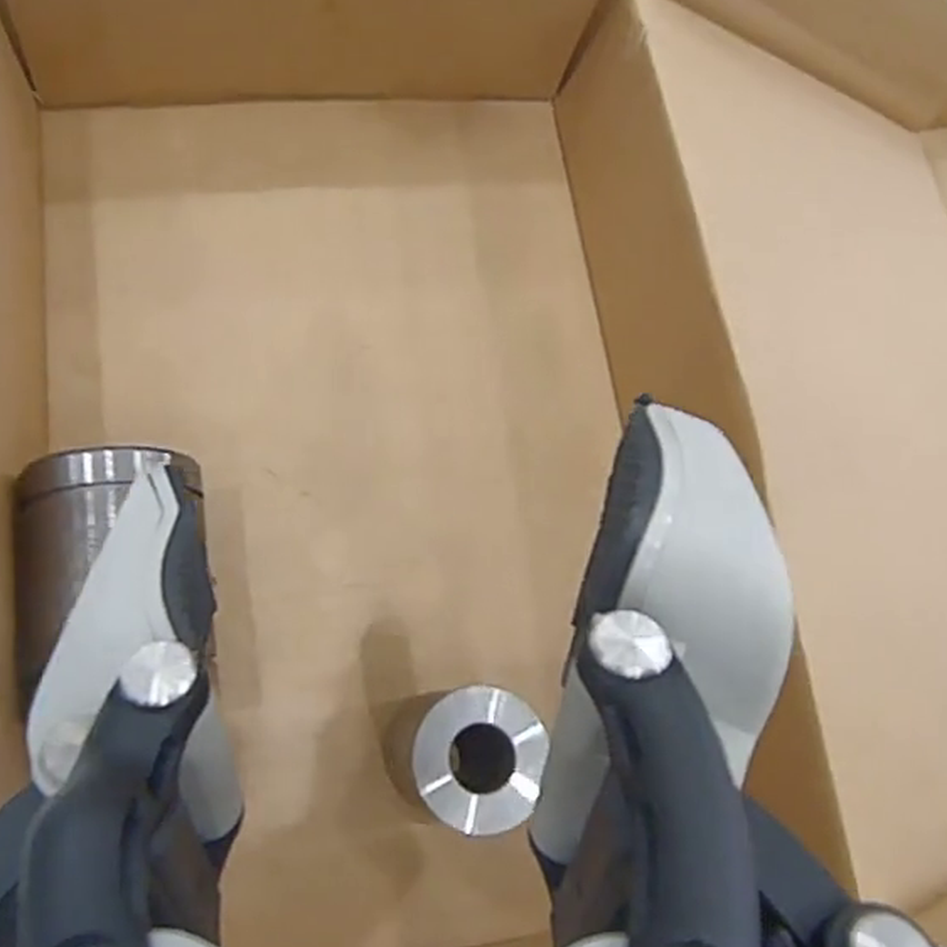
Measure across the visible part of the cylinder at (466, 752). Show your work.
Physical size ~ 3.6 cm
Edge pixels: (448, 824), (483, 685)
Size in the image = sqrt((483 - 448)**2 + (824 - 685)**2) = 143 px
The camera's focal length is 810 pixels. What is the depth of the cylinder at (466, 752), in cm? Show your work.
Distance = focal length * physical size / size in the image = 810 * 3.6 / 143 = 20.4 cm
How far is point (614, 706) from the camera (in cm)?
8.3
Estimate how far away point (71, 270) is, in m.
0.279
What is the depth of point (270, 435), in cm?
27.5
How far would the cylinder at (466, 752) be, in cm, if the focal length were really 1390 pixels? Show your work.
Distance = focal length * physical size / size in the image = 1390 * 3.6 / 143 = 35.0 cm
